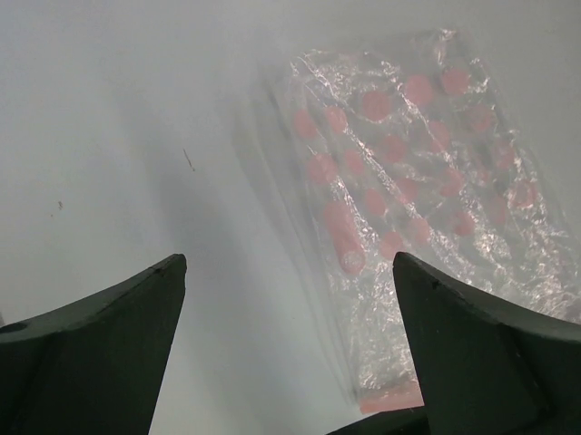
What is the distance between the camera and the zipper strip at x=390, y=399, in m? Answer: Roughly 0.355 m from the viewpoint.
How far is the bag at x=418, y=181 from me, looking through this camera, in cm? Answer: 34.6 cm, roughly.
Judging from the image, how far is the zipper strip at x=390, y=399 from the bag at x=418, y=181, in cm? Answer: I'd say 22.2 cm.
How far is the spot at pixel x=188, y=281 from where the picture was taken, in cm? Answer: Close to 34.8 cm.
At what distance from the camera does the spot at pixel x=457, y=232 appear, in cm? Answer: Roughly 34.8 cm from the viewpoint.
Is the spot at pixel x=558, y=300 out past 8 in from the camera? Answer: yes
